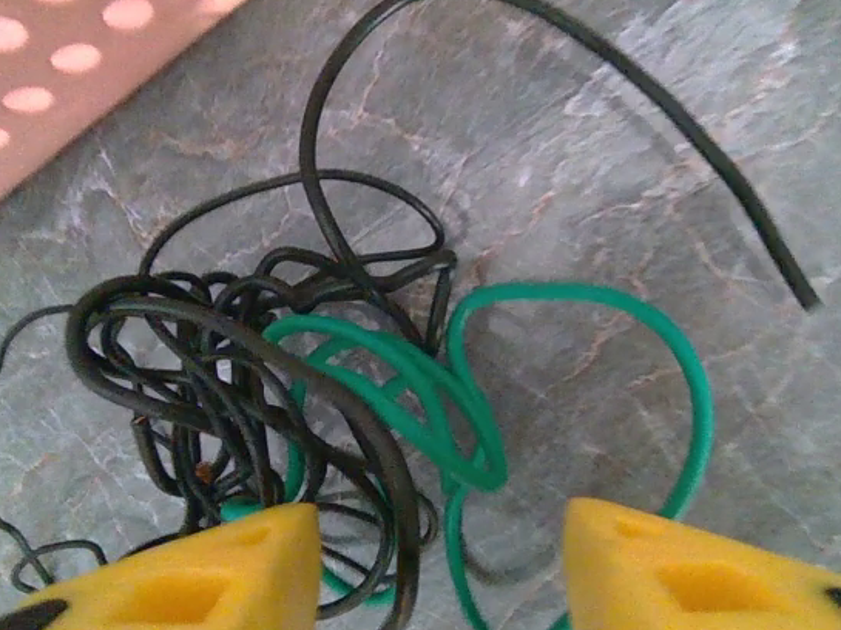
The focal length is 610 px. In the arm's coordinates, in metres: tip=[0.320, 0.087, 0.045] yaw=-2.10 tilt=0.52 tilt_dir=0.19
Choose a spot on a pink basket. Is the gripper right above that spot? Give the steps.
Pink basket: pixel (30, 73)
Where the gripper would land: (475, 483)
Gap right in the image ≈ -0.080 m
Gap up in the image ≈ 0.076 m
Image right, in the arm's axes = (cos(yaw), sin(yaw)) = (cos(-2.10), sin(-2.10)) = (-0.505, -0.863)
Image up, in the arm's axes = (-sin(yaw), cos(yaw)) = (0.863, -0.505)
Move = gap right × image right + gap up × image up = -0.080 × (-0.505, -0.863) + 0.076 × (0.863, -0.505) = (0.106, 0.031) m
Goal = tip + move = (0.320, 0.087) + (0.106, 0.031) = (0.426, 0.118) m
Length of the move = √(0.106² + 0.031²) = 0.110 m
Lined up (within 0.02 m)? 0.110 ≥ 0.02, so no
